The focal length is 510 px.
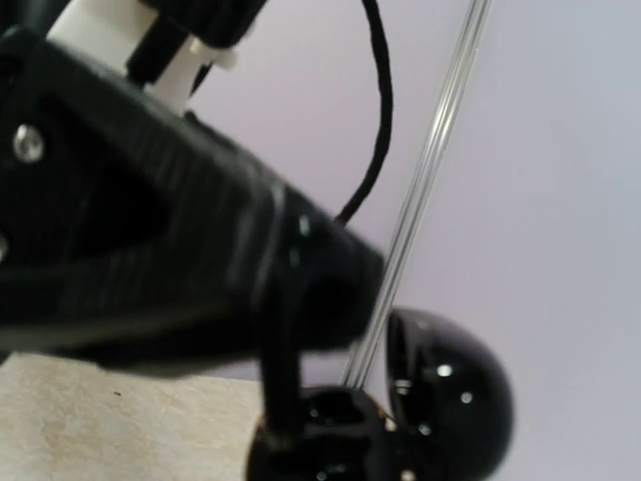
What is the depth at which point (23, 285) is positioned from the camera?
77mm

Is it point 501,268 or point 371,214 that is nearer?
point 501,268

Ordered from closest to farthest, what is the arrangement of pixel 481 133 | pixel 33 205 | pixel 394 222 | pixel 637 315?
pixel 33 205, pixel 637 315, pixel 481 133, pixel 394 222

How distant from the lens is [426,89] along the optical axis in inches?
37.84

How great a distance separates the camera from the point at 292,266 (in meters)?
0.068

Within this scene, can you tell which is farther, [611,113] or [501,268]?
[501,268]

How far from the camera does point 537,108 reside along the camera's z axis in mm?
813

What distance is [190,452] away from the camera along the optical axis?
1.937 ft

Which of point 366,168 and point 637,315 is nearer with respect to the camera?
point 637,315

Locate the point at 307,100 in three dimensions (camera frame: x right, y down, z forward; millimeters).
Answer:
(-12, -236, 844)

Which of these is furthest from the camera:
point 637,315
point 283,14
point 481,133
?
point 481,133

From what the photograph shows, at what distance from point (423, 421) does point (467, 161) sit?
0.898 m

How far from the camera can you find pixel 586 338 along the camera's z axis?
2.165ft

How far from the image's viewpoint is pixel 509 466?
27.85 inches

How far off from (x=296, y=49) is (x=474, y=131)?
1.200 feet

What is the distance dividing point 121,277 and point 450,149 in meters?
0.966

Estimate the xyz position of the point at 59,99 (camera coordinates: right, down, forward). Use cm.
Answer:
(-4.8, -2.7, 8.9)

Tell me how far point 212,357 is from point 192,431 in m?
0.608

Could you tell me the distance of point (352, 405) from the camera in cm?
9.8

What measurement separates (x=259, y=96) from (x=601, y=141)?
534 mm

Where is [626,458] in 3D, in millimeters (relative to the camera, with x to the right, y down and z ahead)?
(400, 280, 567)

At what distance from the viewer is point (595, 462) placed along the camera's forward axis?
23.66 inches
